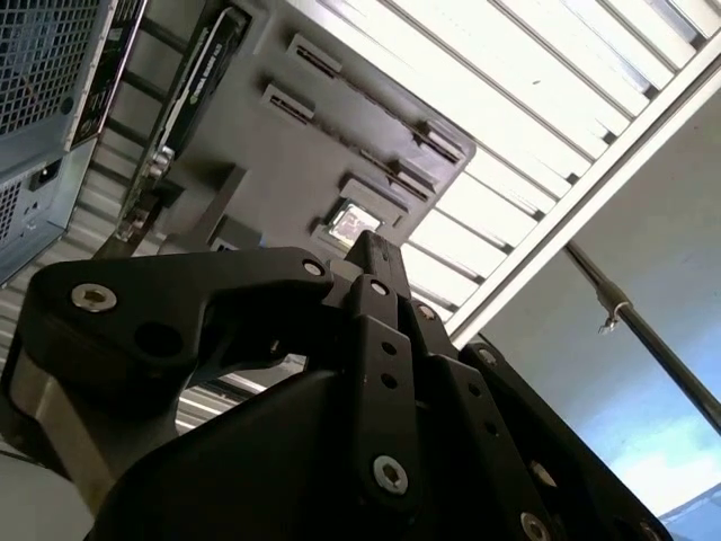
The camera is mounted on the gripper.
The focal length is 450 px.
**Question:** Say the depth of the spot at (245, 104). [m] Round it. Digits only.
**Answer:** 0.32

**Question:** How much deeper does the spot at (602, 319) sit in the image than the spot at (417, 482)? [m] Round it. Digits only.
**Answer:** 1.44

**Question:** How far off is the spot at (667, 271) from whoever took this picture? [m] Round it. Digits only.
**Answer:** 1.38

**Question:** Relative to the camera, is the spot at (674, 522) farther off than the spot at (592, 499)? Yes or no?
**Answer:** yes

**Question:** Would the spot at (510, 454) be more than 0.032 metres from the camera in this shot? Yes or no?
**Answer:** yes

